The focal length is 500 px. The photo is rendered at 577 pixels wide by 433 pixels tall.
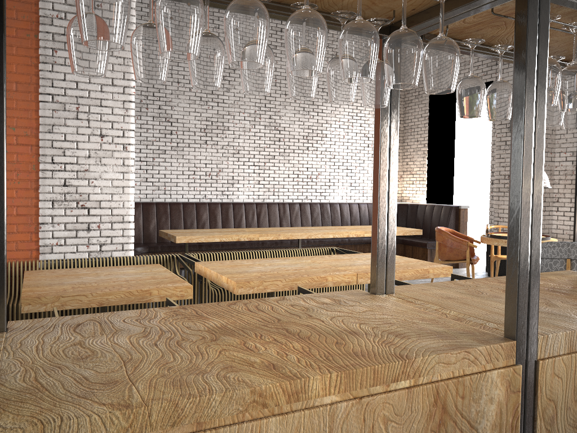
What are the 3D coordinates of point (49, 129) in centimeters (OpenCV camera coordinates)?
(-216, -69, 453)

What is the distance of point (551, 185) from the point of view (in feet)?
25.2

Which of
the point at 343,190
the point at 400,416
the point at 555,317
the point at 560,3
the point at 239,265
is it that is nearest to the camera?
the point at 400,416

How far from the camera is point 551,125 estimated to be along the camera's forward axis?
6.64 feet

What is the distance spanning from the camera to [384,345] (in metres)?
1.20

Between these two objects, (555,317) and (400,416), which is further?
(555,317)

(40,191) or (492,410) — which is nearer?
(492,410)

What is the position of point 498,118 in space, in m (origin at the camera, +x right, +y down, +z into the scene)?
(0.77, -0.32, 1.82)

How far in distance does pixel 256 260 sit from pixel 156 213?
13.3ft

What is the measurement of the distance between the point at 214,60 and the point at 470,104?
0.94m

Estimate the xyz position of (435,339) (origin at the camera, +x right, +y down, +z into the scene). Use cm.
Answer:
(37, 33, 125)

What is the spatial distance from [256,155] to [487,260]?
4540mm

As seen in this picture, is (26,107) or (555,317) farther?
(26,107)

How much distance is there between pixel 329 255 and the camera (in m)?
4.89

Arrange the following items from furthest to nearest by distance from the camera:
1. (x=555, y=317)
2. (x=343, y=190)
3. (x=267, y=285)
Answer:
(x=343, y=190)
(x=267, y=285)
(x=555, y=317)

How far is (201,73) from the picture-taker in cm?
130

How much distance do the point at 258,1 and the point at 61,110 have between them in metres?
4.07

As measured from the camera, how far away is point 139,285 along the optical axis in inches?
129

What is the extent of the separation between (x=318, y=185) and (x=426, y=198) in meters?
2.88

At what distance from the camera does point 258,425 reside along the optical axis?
932mm

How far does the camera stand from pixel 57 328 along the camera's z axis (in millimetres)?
1283

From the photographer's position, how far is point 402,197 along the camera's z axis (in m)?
10.9

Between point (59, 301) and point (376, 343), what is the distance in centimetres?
233
